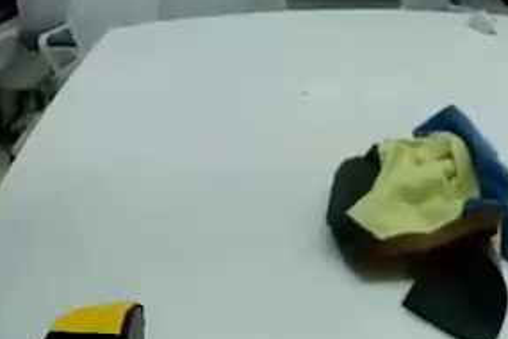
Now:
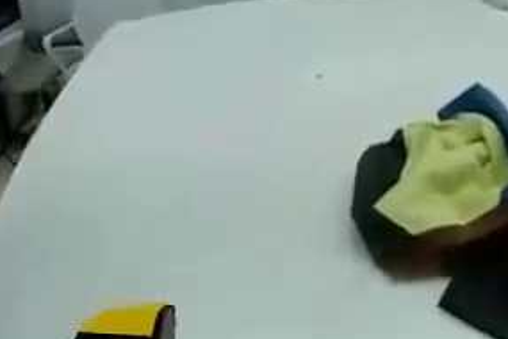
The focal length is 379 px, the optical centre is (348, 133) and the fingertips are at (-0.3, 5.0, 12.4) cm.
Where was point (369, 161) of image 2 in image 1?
[345, 172]
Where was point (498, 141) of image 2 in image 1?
[464, 159]
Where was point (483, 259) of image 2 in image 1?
[445, 265]
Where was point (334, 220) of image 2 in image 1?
[309, 225]
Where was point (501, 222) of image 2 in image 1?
[463, 232]
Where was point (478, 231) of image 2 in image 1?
[441, 239]
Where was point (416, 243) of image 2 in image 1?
[383, 247]
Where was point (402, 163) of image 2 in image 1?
[375, 175]
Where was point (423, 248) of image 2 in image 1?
[389, 252]
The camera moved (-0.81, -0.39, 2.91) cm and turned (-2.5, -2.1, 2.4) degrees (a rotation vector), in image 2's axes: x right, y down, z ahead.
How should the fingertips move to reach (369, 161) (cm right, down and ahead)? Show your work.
In image 1: (345, 172)
Lens distortion: small
Corrected for the turn = (345, 172) rotated by (2.5, 2.1, -2.4) degrees = (360, 155)
Disparity in x = 360 - 369 = -9 px, too small to triangulate
Depth by eye ~ 35.5 cm
Right of the camera = (x - centre x) * depth / focal length = (369 - 348) * 35.5 / 379 = 2.0 cm
Down from the camera = (y - centre y) * depth / focal length = (161 - 133) * 35.5 / 379 = 2.6 cm
From the fingertips = (right, down, depth) - fingertips = (2.0, 2.6, 35.5) - (-0.3, 5.0, 12.4) = (2.3, -2.4, 23.1) cm
Is that point where the fingertips would close? no
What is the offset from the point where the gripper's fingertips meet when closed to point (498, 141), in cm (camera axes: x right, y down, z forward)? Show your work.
In image 1: (464, 159)
Lens distortion: too large to triangulate
Depth by eye ~ 33.5 cm
Right of the camera ~ 14.0 cm
Down from the camera ~ 0.7 cm
From the fingertips = (right, down, depth) - fingertips = (14.0, 0.7, 33.5) - (-0.3, 5.0, 12.4) = (14.3, -4.3, 21.1) cm
Is that point where the fingertips would close? no
